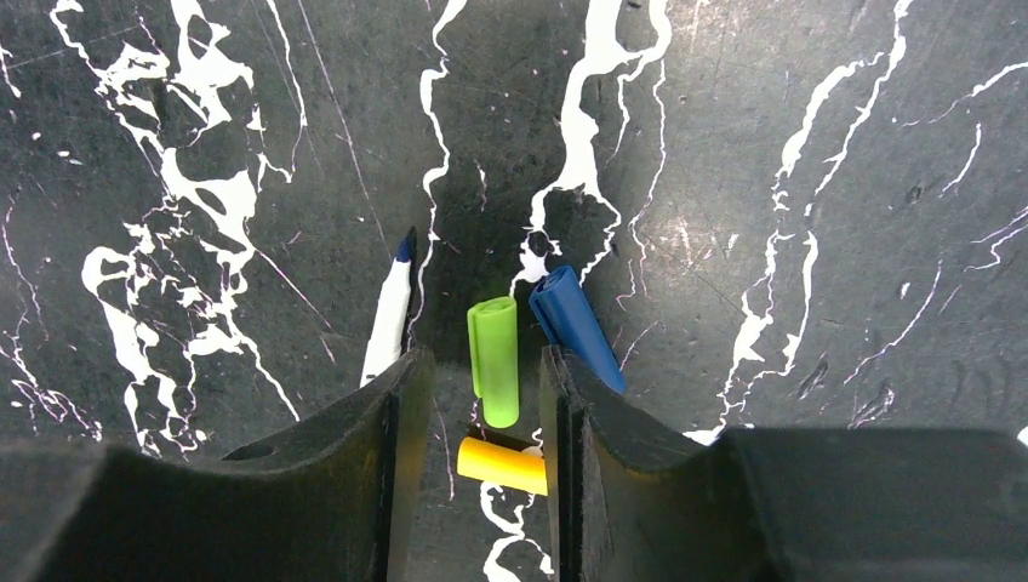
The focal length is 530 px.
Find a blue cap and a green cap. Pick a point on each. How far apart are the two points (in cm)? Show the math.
Blue cap: pixel (558, 302), depth ≈ 14.3 cm
Green cap: pixel (493, 314), depth ≈ 14.5 cm
Offset across the image ≈ 1.8 cm
Depth offset = 14.5 − 14.3 = 0.2 cm
Distance = √(offset across the image² + depth offset²) = √(1.8² + 0.2²) = 1.8 cm
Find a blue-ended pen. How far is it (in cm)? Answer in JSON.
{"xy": [394, 296], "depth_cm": 15.0}
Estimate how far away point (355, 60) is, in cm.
12.7
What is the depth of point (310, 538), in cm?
6.8
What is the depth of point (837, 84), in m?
0.118
